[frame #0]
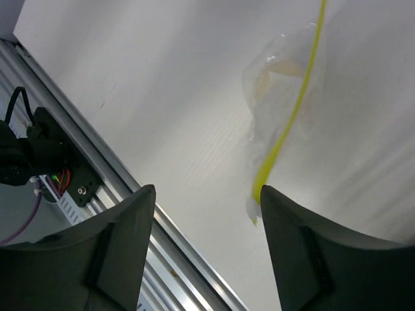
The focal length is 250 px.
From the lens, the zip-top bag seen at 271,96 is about 29cm away.
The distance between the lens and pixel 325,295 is 7cm.
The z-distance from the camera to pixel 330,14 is 25cm.
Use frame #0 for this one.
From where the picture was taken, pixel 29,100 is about 48cm away.
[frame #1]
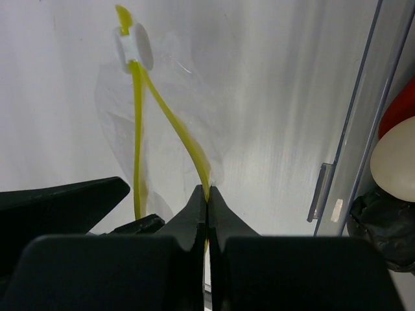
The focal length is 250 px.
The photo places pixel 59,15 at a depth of 30cm.
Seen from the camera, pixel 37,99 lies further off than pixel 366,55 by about 19cm.
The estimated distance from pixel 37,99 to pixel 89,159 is 12cm.
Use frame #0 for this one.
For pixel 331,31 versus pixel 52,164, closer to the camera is pixel 331,31.
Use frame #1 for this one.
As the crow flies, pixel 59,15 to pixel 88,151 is 17cm.
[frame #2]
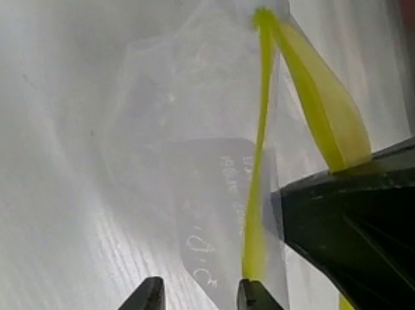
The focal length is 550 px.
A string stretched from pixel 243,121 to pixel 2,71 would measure 11cm.
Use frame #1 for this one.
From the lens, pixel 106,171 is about 35cm away.
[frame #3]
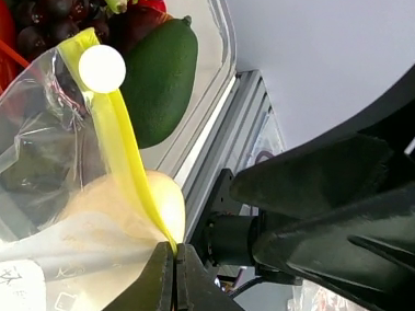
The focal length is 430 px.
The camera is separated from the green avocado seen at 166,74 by 30cm.
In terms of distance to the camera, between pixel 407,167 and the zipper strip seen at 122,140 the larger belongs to pixel 407,167.
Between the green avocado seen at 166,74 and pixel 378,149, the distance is 15cm.
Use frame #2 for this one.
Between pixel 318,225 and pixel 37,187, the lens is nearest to pixel 318,225.
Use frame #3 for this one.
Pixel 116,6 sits 28cm from the camera.
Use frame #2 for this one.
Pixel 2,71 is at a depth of 24cm.
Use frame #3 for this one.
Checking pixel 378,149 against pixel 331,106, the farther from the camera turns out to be pixel 331,106.
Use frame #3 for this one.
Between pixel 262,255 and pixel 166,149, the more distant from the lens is pixel 166,149.
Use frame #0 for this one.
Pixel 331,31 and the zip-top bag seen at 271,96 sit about 9cm from each other.
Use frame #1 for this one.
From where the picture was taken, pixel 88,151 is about 36cm away.
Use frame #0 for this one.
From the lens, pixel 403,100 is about 23cm away.
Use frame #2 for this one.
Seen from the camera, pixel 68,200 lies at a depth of 25cm.
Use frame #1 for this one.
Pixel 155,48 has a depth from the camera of 25cm.
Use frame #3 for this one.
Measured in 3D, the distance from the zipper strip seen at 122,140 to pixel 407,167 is 14cm.
